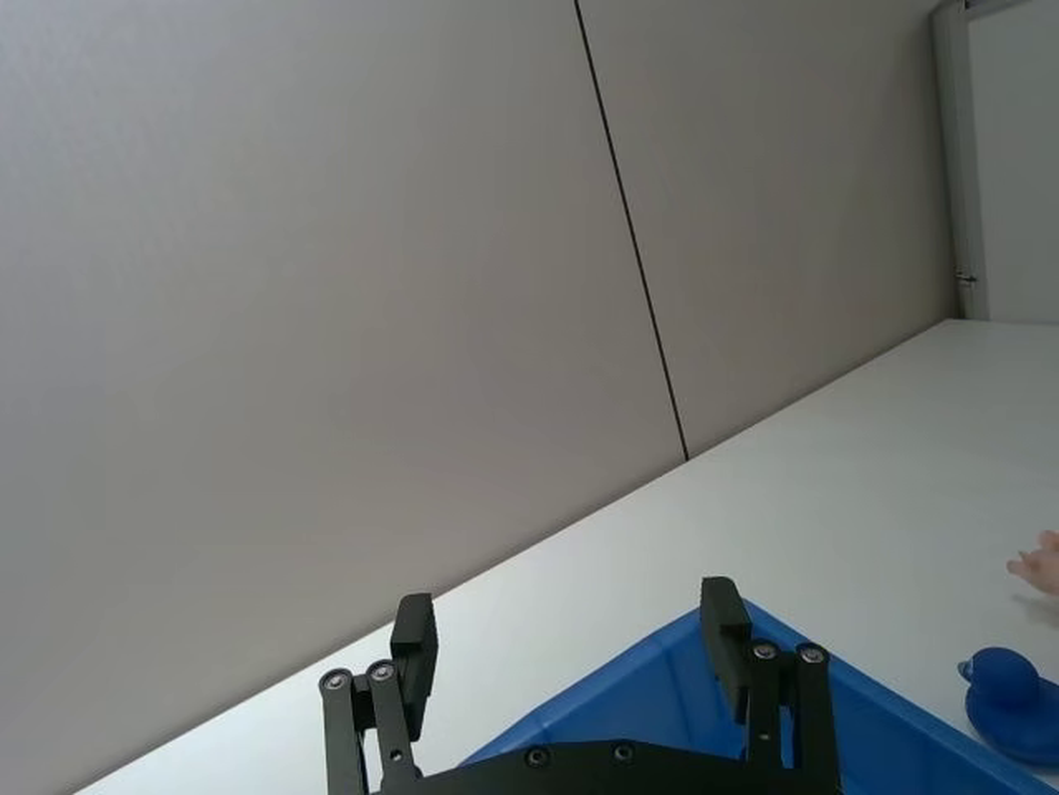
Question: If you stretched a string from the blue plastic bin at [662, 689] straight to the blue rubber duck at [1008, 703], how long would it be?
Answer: 15.3 cm

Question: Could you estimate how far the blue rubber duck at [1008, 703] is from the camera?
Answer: 29.0 cm

